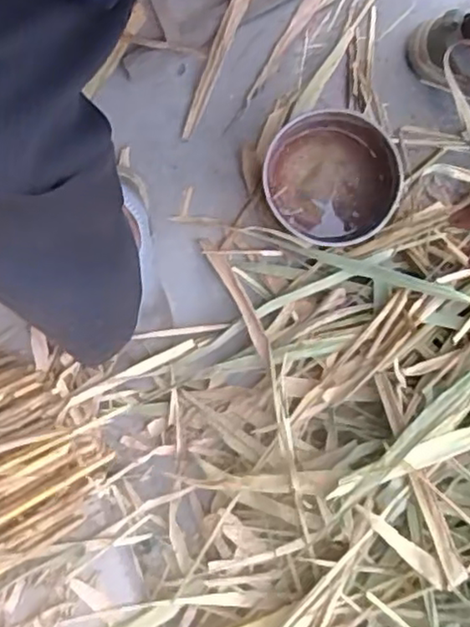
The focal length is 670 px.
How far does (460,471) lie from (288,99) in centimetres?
48.3

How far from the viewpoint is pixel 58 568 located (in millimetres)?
784

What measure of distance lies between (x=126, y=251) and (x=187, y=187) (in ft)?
0.633

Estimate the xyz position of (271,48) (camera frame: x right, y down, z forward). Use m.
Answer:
(0.048, -0.349, 0.842)

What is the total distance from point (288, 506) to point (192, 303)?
25.9cm

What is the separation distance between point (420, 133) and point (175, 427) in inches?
18.66

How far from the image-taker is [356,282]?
824mm

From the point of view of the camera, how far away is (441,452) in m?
0.720

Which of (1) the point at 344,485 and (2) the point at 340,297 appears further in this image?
(2) the point at 340,297

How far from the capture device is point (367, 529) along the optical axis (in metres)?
0.710

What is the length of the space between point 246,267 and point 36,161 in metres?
0.469

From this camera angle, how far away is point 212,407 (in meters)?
0.819

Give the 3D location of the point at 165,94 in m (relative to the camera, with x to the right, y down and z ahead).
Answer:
(-0.091, -0.286, 0.840)

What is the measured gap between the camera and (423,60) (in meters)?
0.818

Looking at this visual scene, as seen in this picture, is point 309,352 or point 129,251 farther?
point 309,352

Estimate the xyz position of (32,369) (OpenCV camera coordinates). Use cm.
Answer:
(-22.8, 6.0, 76.0)

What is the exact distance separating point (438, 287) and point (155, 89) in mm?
430

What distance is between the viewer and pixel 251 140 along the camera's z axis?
0.843m

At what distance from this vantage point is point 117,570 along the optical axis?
0.803 m

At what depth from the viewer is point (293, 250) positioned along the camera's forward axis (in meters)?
0.830

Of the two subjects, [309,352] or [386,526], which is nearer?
[386,526]
